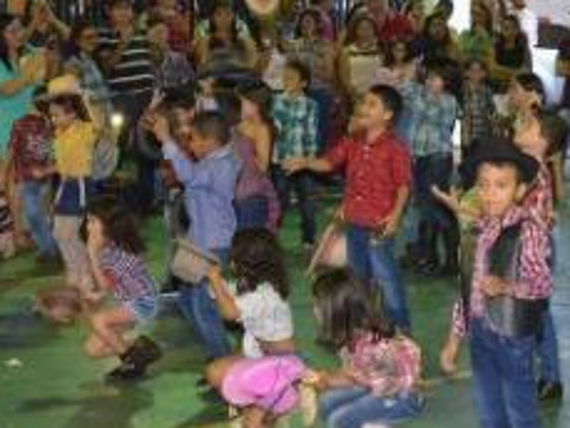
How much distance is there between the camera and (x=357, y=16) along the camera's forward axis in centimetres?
1832

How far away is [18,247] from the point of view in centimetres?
1521

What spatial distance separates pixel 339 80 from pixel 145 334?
21.3 ft

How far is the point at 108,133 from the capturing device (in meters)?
13.2

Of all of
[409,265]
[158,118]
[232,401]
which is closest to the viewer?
[232,401]

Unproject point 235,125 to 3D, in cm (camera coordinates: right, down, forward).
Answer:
(-30, -53, 1082)

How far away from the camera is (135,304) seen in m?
9.98

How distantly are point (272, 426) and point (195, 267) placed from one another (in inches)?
44.6

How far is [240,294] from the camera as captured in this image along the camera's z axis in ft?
28.9

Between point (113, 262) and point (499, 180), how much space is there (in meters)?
3.47

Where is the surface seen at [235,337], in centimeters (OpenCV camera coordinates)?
(-31, 76, 1109)

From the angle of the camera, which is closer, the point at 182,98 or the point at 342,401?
the point at 342,401

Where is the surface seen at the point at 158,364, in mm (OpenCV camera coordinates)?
(-742, 882, 10570)

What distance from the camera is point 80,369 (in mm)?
10525

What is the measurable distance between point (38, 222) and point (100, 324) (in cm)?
446

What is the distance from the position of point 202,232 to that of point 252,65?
6.82 meters

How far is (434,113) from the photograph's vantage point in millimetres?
13344

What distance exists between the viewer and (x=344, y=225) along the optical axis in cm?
1048

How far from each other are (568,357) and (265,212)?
2.03 m

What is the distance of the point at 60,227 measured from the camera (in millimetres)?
12224

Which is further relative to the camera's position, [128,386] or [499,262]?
[128,386]

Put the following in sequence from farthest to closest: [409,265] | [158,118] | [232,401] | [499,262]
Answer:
[409,265]
[158,118]
[232,401]
[499,262]

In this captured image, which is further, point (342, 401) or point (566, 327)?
point (566, 327)
